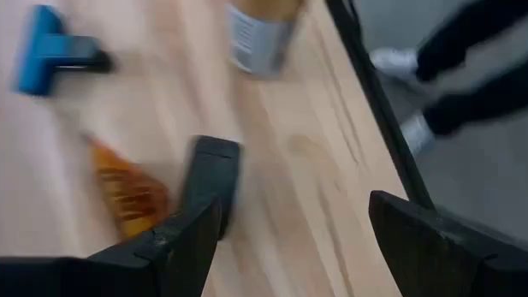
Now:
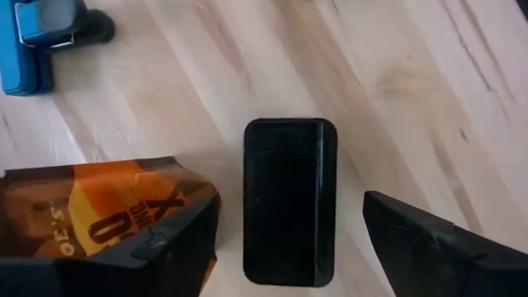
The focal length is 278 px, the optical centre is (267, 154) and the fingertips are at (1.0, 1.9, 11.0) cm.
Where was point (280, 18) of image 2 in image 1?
[232, 89]
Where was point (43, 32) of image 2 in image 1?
[64, 56]
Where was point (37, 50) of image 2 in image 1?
[48, 66]
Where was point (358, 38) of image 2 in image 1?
[280, 112]
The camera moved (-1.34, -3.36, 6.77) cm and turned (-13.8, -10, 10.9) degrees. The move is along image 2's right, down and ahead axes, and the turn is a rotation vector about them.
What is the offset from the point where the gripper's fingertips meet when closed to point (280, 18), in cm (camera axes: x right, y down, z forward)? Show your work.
In image 1: (232, 89)
Lens distortion: small
With the camera's turn undone = (232, 89) rotated by (13.8, 10, -10.9) degrees = (260, 18)
Shift in x = 260 - 280 = -20 px
Pixels from centre = 260 - 267 = -7 px
Depth = (focal length * move right - pixels from centre * move ahead) / shift = (278 * (-1.34) - (-7) * 6.77) / (-20) = (-372.52 - (-47.39)) / (-20) = -325.13 / (-20) = 16.3 cm
Right of the camera = (x - centre x) * depth / focal length = (280 - 267) * 16.3 / 278 = 0.8 cm
Down from the camera = (y - centre y) * depth / focal length = (18 - 154) * 16.3 / 278 = -8.0 cm
Offset = (right, down, depth) - fingertips = (0.8, -8.0, 16.3) - (1.0, 1.9, 11.0) = (-0.2, -9.9, 5.3) cm
Would closing now pinch that exact spot? no
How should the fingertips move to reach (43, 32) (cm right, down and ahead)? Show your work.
In image 1: (64, 56)
Lens distortion: small
With the camera's turn undone = (64, 56) rotated by (13.8, 10, -10.9) degrees = (95, 27)
Shift in x = 95 - 43 = 52 px
Pixels from centre = 95 - 267 = -172 px
Depth = (focal length * move right - pixels from centre * move ahead) / shift = (278 * (-1.34) - (-172) * 6.77) / 52 = (-372.52 - (-1164.44)) / 52 = 791.92 / 52 = 15.2 cm
Right of the camera ~ -12.4 cm
Down from the camera ~ -6.8 cm
Offset = (right, down, depth) - fingertips = (-12.4, -6.8, 15.2) - (1.0, 1.9, 11.0) = (-13.4, -8.7, 4.2) cm
Would closing now pinch that exact spot? no
